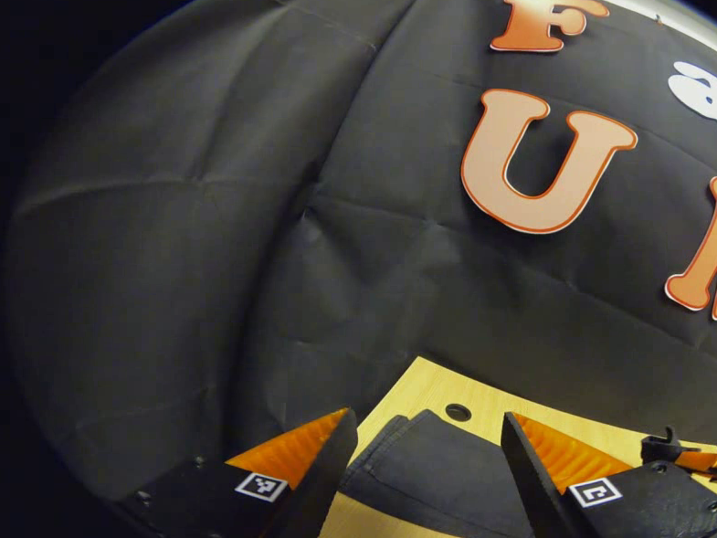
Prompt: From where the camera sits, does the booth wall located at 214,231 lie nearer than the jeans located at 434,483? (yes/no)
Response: No

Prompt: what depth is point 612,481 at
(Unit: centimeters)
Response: 3.9 centimeters

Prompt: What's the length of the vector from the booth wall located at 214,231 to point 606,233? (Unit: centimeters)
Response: 72.7 centimeters

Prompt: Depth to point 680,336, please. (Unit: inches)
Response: 12.0 inches

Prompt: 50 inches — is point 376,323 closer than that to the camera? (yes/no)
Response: Yes

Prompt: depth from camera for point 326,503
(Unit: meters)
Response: 0.084 meters

